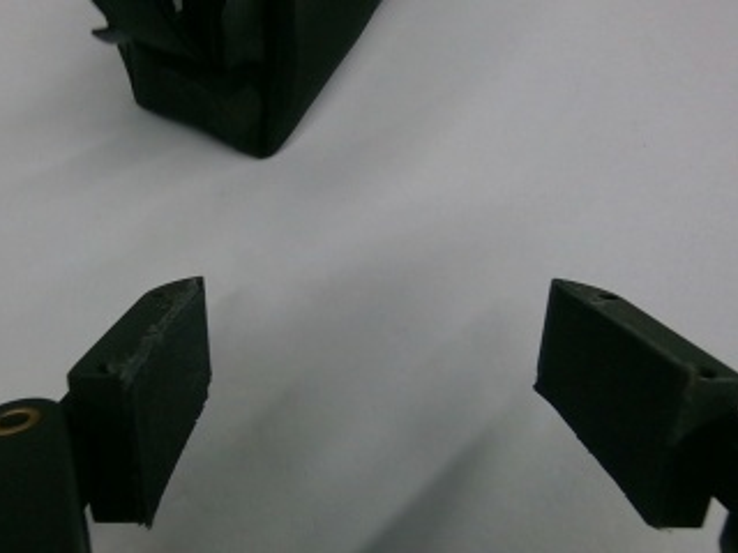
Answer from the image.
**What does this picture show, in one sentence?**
It shows an open, empty gripper over a pale surface, with part of a black object visible near the top left.

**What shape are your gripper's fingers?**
Chunky, angular blocks

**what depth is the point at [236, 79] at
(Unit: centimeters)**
About 14.1 centimetres

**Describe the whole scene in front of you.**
My two dark gripper fingers are open on either side of the view, with nothing between them. Below is a plain, pale surface with soft shadows across it. Part of a black object with a cornered end comes into view at the top left.

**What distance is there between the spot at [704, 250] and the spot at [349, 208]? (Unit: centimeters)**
About 10.8 centimetres

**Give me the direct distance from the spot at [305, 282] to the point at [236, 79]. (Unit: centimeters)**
About 6.1 centimetres

